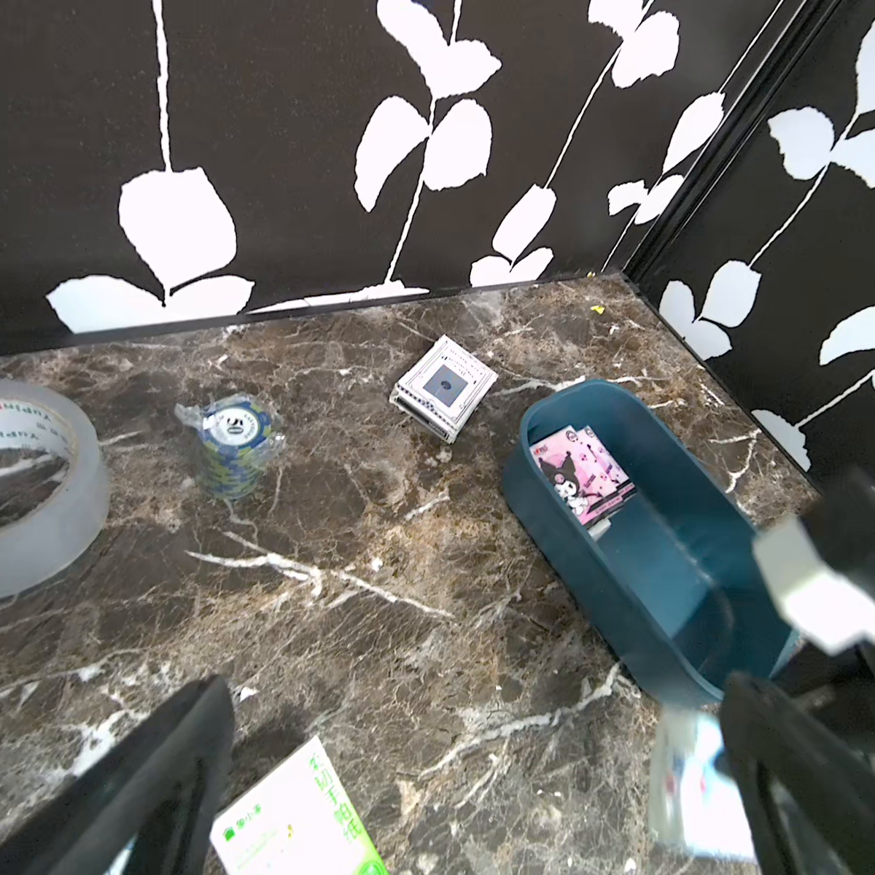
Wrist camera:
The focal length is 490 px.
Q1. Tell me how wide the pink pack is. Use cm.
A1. 7.4

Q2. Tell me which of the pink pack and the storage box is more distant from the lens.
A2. pink pack

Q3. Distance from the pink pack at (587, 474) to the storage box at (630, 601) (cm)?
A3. 9.5

